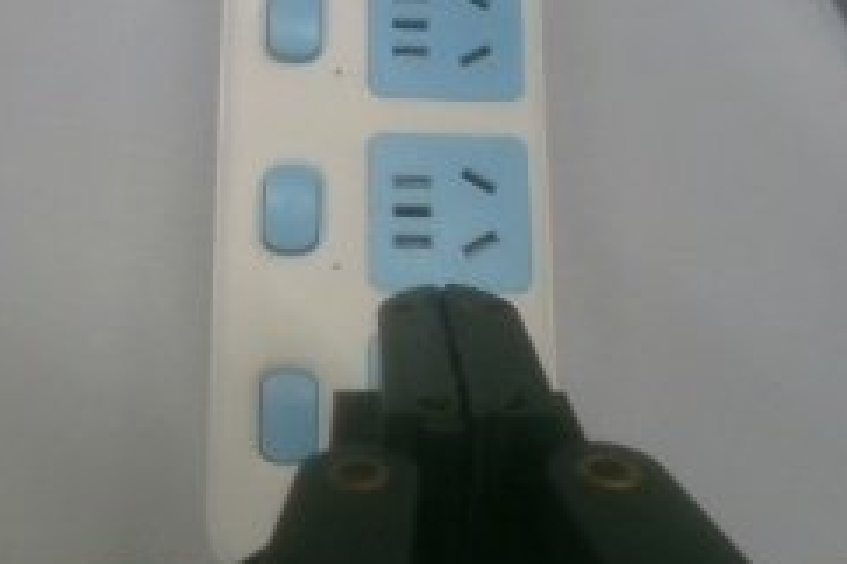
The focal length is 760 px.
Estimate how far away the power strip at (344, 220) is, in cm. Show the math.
Actual size ≈ 6.9 cm
Endpoints: (218, 220), (547, 220)
Size in pixels = 547 - 218 = 329 px
Distance = focal length * actual size / size in pixels = 760 * 6.9 / 329 = 15.9 cm
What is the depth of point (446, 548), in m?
0.082
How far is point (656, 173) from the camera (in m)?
0.198
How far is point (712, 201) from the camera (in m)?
0.198
